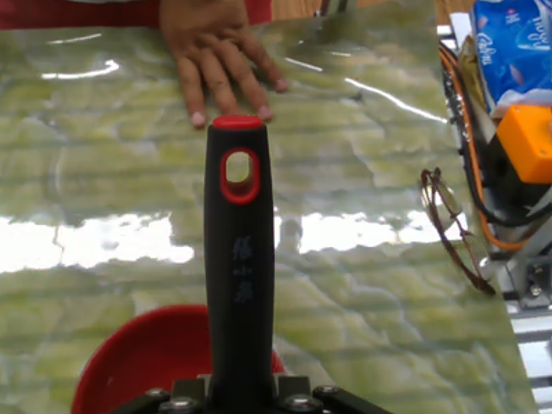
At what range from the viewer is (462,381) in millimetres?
540

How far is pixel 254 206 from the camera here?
0.140 metres

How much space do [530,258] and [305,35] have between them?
33.3cm

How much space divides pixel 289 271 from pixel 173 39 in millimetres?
278

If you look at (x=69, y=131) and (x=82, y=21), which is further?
(x=82, y=21)

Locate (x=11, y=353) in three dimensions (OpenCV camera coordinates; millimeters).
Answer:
(-222, 124, 518)

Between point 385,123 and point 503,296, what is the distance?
0.212m

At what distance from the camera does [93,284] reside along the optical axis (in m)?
0.554

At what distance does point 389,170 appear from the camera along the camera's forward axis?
0.641m

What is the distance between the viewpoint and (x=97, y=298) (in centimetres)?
54.8

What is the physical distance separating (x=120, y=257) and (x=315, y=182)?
0.669 ft

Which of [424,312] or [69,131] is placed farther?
[69,131]

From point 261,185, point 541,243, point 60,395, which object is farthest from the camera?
point 541,243

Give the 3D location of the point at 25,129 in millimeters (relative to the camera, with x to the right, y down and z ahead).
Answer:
(-255, -79, 628)

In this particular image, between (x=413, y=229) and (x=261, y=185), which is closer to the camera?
(x=261, y=185)

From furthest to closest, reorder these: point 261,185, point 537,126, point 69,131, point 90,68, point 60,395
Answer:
point 90,68 → point 69,131 → point 537,126 → point 60,395 → point 261,185

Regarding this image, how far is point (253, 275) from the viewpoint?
0.143 m

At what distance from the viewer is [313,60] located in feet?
2.291

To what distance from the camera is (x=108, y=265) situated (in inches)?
22.21

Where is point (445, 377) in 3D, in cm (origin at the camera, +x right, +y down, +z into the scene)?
(14.5, 14.6, 54.1)

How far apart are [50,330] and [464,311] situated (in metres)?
0.367

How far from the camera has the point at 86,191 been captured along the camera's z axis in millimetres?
600

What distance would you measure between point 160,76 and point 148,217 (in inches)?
6.83
